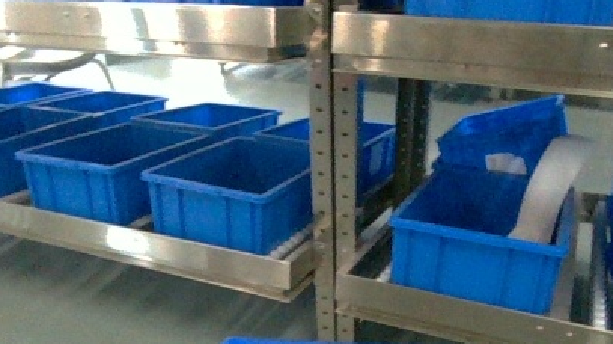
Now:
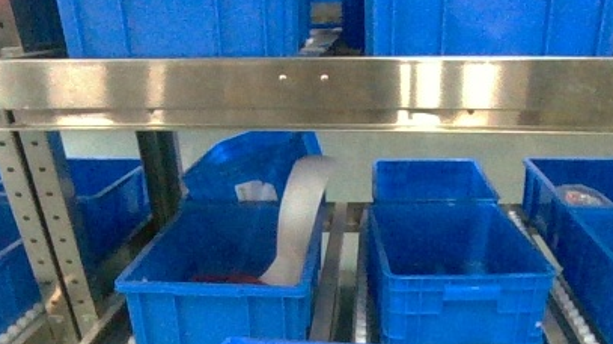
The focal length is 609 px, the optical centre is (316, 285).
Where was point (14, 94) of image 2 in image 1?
[355, 41]
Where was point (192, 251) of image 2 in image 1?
[438, 209]
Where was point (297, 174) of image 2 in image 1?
[552, 151]
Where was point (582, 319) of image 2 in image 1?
out of view
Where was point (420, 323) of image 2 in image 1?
out of view
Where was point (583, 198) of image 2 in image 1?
out of view
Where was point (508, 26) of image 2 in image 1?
out of view
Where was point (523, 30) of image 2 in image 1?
out of view
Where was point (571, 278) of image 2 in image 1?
out of view
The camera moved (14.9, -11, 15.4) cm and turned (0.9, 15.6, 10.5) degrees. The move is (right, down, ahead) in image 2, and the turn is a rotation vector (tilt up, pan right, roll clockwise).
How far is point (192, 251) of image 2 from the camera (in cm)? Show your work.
Same point in image 1: (438, 209)
Lens distortion: small
With the camera's turn undone = (438, 209) rotated by (-0.9, -15.6, -10.5) degrees = (257, 214)
Shift in x = 257 - 192 = 65 px
Pixels from centre = 257 - 316 = -59 px
Depth = (focal length * move right - pixels from centre * move ahead) / shift = (609 * 14.9 - (-59) * 15.4) / 65 = (9074.1 - (-908.6)) / 65 = 9982.7 / 65 = 153.6 cm
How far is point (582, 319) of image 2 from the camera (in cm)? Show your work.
Same point in image 1: out of view, so can't triangulate
Depth by eye ~ 132.0 cm
